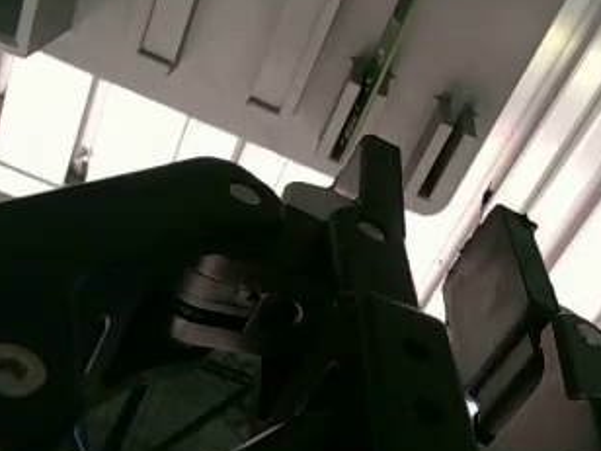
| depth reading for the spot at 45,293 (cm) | 8.0 |
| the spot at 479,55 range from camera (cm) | 28.3 |
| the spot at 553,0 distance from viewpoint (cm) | 27.0 |
